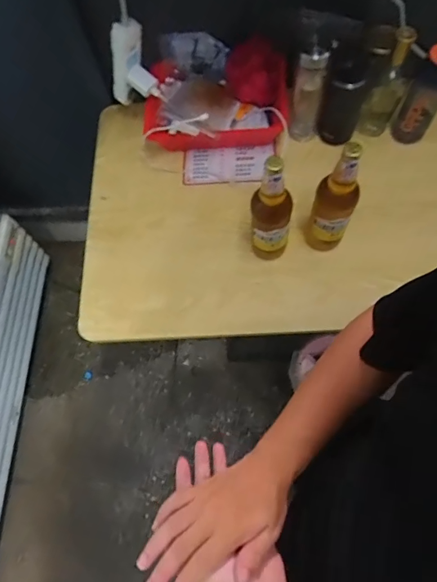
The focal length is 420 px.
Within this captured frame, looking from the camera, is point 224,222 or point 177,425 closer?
point 224,222

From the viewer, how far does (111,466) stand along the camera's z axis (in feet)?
4.442

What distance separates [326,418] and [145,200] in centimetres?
60.3

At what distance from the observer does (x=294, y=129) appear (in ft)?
2.950

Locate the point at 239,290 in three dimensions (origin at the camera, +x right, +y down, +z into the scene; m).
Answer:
(0.040, -0.002, 0.819)

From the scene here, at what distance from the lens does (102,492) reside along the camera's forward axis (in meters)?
1.340

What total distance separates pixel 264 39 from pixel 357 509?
745 mm

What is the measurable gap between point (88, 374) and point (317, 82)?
1.168 m

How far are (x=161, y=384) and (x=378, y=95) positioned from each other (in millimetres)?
1056

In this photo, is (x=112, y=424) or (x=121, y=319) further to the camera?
(x=112, y=424)

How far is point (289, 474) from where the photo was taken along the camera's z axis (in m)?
0.436

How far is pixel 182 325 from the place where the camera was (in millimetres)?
798

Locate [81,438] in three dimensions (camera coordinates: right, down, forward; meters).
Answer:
(-0.451, 0.487, 1.376)

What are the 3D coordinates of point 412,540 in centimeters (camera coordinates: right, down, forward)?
(17.9, 23.0, 38.5)

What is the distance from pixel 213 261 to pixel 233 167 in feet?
0.718

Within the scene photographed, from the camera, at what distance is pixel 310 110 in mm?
864

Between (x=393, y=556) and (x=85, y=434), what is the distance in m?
1.183

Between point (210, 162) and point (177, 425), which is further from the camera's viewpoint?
point (177, 425)

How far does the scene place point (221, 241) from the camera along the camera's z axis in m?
0.853

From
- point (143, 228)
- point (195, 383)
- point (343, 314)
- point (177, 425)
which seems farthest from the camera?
point (195, 383)

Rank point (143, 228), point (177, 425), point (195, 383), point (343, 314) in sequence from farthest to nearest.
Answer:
1. point (195, 383)
2. point (177, 425)
3. point (143, 228)
4. point (343, 314)

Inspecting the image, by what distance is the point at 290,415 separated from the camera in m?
0.478

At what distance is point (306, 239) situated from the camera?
0.802m
